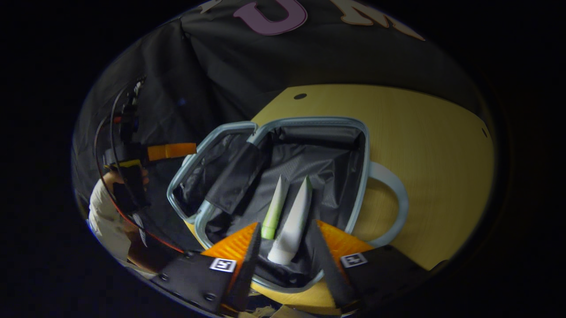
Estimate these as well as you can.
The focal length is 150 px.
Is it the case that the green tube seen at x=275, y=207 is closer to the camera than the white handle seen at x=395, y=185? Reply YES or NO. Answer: NO
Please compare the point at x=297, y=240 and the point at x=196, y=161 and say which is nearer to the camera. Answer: the point at x=297, y=240
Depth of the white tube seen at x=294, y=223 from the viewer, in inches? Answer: about 6.9 inches
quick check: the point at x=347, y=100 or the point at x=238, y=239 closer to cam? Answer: the point at x=238, y=239
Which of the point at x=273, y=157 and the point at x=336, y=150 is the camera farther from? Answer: the point at x=273, y=157
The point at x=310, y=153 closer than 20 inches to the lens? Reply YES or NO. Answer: YES
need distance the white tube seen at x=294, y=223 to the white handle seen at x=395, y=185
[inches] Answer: about 6.3 inches
